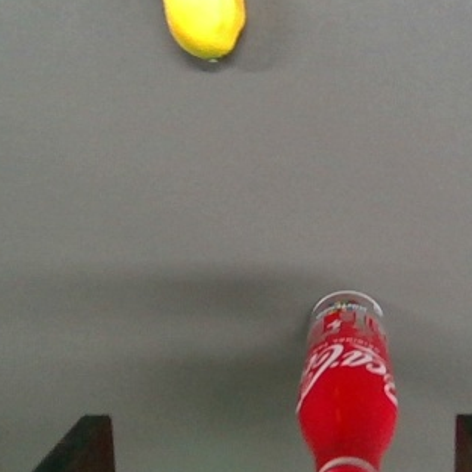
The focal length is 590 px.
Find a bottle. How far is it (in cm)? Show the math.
Position in the image: (348, 400)
Opposite edges: (297, 412), (393, 426)
Size in the image = √((393 - 297)² + (426 - 412)²) = 97 px
Real size ≈ 4.4 cm
Distance = focal length × real size / size in the image = 590 × 4.4 / 97 = 26.8 cm
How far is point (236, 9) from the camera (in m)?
0.322
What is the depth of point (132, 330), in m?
0.404
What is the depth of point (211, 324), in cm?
40.1
